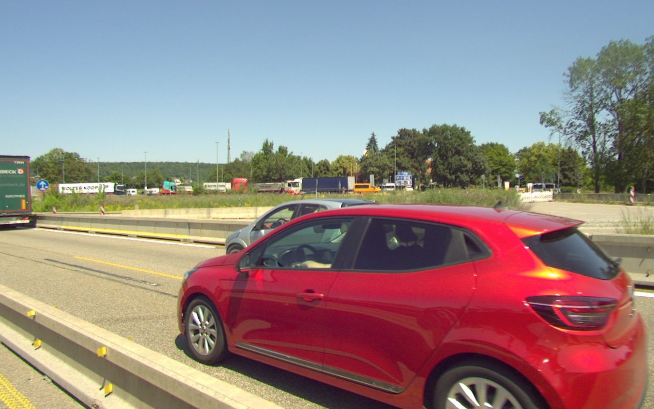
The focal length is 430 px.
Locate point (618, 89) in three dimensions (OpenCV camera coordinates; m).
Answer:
(34.22, -13.20, 51.17)

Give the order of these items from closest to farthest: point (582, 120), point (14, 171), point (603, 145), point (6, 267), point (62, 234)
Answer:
point (6, 267) → point (62, 234) → point (14, 171) → point (603, 145) → point (582, 120)

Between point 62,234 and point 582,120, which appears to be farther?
point 582,120

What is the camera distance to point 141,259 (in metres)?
10.9

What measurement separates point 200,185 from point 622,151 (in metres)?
63.0

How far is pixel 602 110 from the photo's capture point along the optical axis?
50304 mm

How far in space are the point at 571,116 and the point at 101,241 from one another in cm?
5855

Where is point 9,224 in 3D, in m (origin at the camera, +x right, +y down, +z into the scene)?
(-16.73, 1.00, 22.43)

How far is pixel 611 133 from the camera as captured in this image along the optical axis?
52483mm

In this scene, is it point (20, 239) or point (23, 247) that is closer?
point (23, 247)

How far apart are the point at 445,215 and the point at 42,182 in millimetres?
31934

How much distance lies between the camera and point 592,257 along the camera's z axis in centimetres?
210

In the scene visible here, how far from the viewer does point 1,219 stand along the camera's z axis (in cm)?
2421

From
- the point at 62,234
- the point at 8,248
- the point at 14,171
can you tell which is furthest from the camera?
the point at 14,171

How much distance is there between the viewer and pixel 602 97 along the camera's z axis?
1996 inches

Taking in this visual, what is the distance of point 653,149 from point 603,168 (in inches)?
263

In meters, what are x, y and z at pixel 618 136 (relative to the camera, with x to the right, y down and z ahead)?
(34.40, -7.79, 51.42)

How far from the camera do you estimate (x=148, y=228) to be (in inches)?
654

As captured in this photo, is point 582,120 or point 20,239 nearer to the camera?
point 20,239

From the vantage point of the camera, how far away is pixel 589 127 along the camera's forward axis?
181 feet

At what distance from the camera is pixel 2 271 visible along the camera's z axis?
31.1 feet

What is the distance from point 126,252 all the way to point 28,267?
8.89ft

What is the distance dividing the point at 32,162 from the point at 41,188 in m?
5.91
